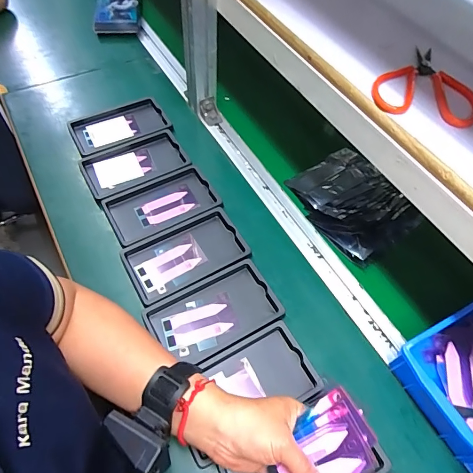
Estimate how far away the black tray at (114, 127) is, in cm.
65.7
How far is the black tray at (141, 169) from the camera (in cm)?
61.5
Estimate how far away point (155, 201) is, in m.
0.562
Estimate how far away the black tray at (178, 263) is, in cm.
52.4
